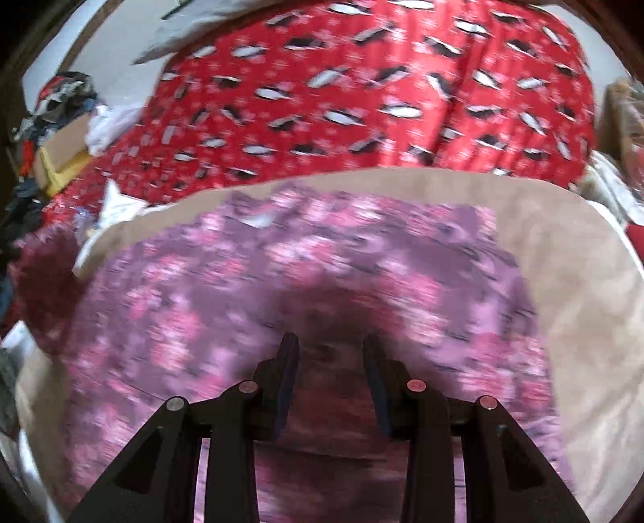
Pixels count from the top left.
Measured in 3D, the distance from the surface at <261, 378> to the surface at <316, 246> is 125 mm.
Measured in 3D, the distance from the surface at <452, 308> to the surface at <341, 276> is 75 mm.
Measured in 3D, the distance from the surface at <509, 111> to the surface at <356, 266> is 322 mm.
Between the surface at <261, 378> and the surface at <452, 308>, the one that comes first in depth is the surface at <261, 378>.
Comparing how far the surface at <226, 227> and the surface at <316, 246> are from the camera, the nearer is the surface at <316, 246>.
From where the picture was taken, the surface at <341, 276> is about 166 mm away.
The surface at <509, 111> has a depth from the camera of 212 mm.
The distance between the lens and the surface at <356, 266> is 165 mm.
